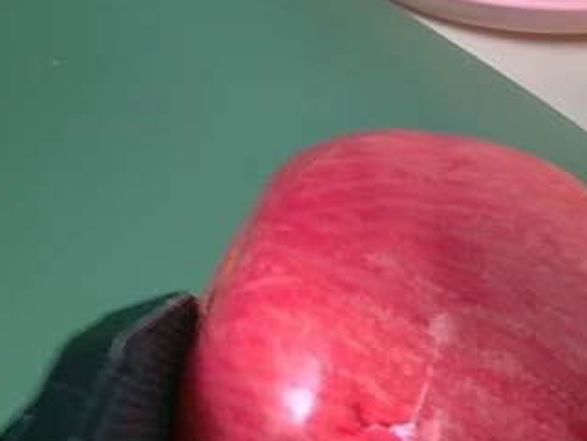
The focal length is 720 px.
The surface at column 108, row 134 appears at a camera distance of 20.0 centimetres.
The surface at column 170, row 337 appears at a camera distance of 8.6 centimetres.
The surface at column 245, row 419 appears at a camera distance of 7.6 centimetres.
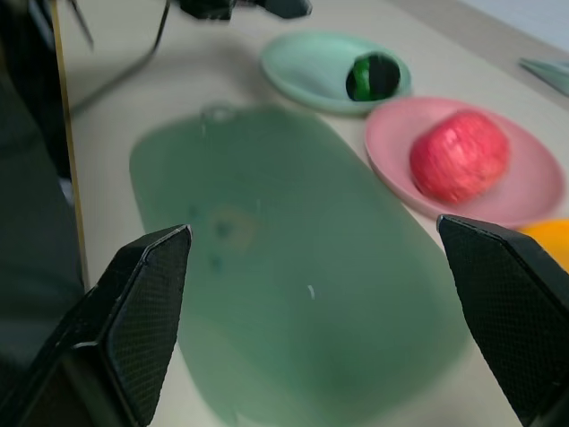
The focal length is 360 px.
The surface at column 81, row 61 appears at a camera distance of 43.7 centimetres.
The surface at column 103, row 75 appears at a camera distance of 41.9 centimetres.
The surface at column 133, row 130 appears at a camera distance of 35.8 centimetres.
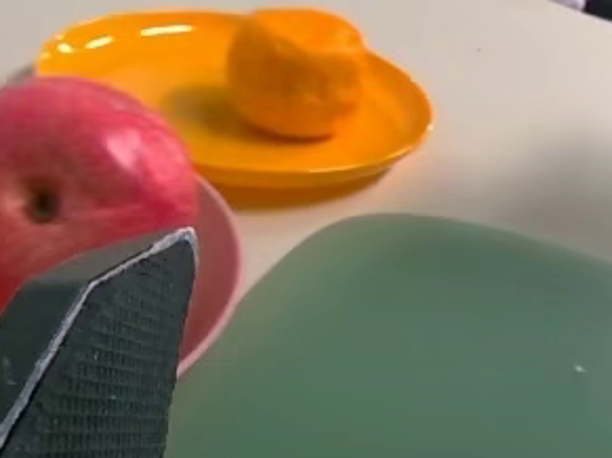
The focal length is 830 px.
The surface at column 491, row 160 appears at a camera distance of 43.3 centimetres.
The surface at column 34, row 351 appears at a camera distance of 7.0 centimetres.
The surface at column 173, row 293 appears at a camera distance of 9.6 centimetres.
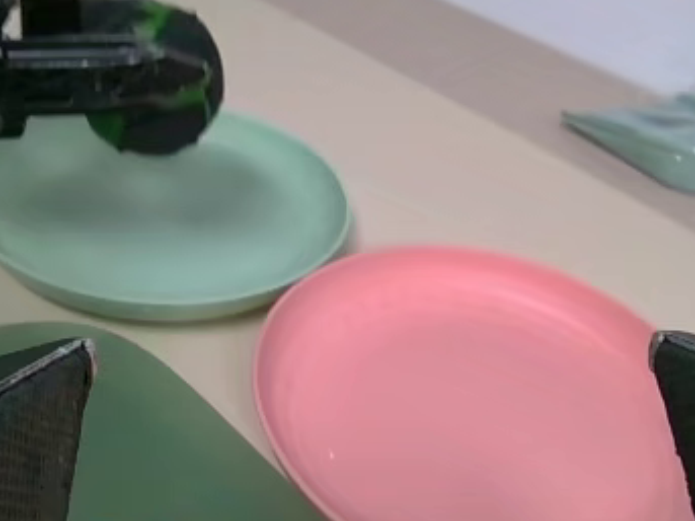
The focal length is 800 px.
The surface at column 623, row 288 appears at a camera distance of 43.8 centimetres.
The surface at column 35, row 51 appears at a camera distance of 28.4 centimetres.
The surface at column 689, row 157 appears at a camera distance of 56.5 centimetres.
